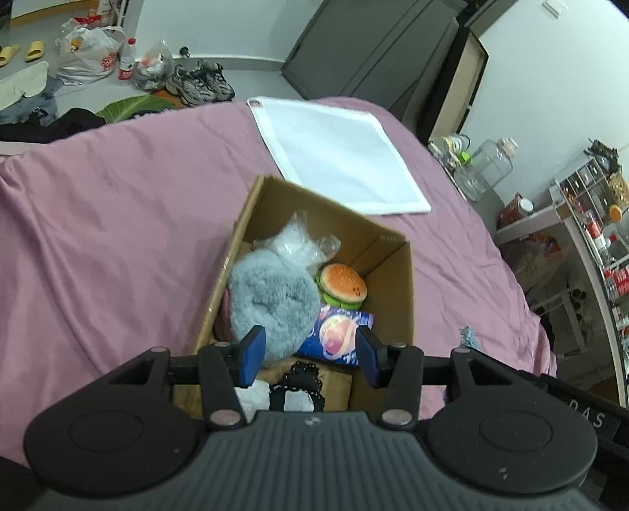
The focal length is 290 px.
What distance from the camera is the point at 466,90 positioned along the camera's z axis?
0.857 metres

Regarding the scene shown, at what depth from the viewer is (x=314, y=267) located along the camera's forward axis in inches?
10.72

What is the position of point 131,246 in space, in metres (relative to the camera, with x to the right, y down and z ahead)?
(-0.171, -0.015, 0.240)

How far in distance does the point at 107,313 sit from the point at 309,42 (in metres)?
1.683

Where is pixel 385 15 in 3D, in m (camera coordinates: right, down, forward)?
(0.344, -1.143, 0.961)

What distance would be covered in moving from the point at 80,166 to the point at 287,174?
10.36 inches

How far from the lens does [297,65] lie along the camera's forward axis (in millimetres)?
1411

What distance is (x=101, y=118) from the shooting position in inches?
28.63

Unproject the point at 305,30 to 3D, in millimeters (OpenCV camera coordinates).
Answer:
(-34, -1298, 1263)

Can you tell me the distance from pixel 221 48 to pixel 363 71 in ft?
2.336

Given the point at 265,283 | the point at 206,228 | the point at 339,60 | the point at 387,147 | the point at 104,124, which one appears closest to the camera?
the point at 265,283

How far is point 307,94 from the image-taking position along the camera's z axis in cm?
144.1

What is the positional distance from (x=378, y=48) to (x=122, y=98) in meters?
1.138

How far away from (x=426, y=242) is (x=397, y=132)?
1.051 ft

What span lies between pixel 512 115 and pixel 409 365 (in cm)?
120.5

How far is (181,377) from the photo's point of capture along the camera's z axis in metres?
0.088

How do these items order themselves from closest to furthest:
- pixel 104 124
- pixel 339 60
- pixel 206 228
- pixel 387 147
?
pixel 206 228 → pixel 387 147 → pixel 104 124 → pixel 339 60

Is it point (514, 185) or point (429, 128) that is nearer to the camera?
point (429, 128)

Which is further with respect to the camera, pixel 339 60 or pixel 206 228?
pixel 339 60

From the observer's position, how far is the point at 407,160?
0.574 meters

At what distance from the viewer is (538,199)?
848 millimetres

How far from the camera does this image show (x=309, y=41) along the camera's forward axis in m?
1.291

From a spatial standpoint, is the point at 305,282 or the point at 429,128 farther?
the point at 429,128
